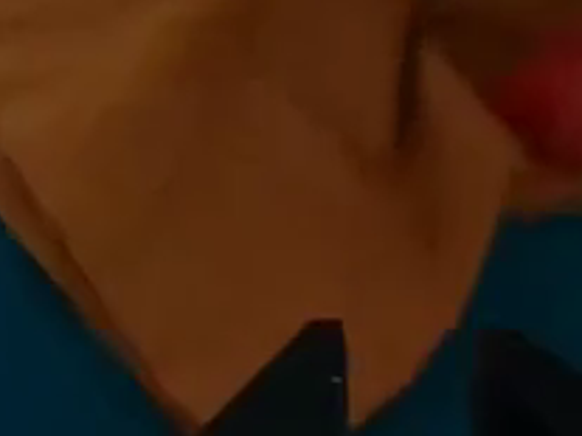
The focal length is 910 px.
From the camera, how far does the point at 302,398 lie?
0.272ft

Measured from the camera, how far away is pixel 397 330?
21.1cm

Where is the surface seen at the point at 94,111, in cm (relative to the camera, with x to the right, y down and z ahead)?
(-4.3, -2.4, 20.3)

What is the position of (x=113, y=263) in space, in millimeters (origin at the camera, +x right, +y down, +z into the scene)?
(-39, 10, 202)

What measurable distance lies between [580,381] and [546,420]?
0.43 inches

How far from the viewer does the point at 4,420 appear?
0.643 ft

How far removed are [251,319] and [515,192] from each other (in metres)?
0.077

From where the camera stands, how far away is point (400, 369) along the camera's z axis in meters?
0.208

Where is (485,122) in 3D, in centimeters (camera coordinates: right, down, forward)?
(4.6, -2.2, 21.3)

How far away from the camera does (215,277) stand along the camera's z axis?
20.7 cm

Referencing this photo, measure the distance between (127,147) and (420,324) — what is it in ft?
0.255

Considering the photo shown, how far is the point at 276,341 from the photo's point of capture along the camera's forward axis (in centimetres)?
20.6

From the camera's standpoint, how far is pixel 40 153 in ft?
0.658

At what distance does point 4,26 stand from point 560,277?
152 mm

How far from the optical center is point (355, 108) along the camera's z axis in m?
0.223

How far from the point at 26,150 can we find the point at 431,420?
11.0cm

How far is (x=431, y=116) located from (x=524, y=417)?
0.484 feet

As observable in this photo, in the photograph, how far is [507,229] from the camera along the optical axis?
0.231 m
